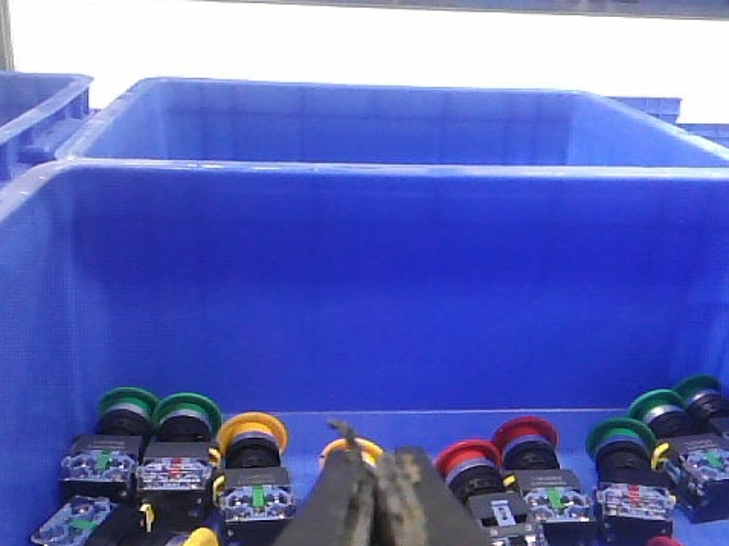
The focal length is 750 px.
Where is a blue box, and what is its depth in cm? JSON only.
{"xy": [168, 118], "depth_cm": 69.9}
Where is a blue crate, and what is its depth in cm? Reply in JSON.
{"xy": [20, 124], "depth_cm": 49.2}
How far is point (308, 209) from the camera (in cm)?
41.7
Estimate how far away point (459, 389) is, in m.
0.48
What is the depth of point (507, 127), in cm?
74.5
